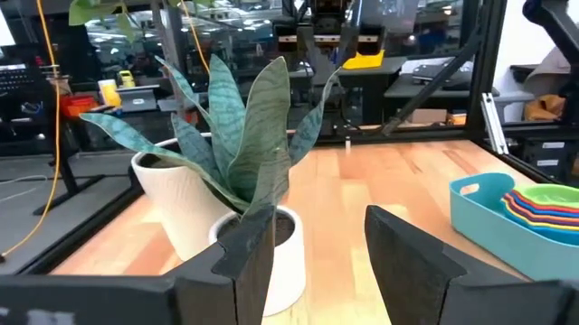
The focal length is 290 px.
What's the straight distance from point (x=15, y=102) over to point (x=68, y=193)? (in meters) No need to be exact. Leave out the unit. 1.03
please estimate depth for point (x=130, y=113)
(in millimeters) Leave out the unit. 2088
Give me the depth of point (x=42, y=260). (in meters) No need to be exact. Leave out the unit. 0.37
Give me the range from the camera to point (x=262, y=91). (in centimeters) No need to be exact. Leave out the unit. 17
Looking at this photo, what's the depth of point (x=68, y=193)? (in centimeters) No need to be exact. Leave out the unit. 270
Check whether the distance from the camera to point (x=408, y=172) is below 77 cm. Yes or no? yes
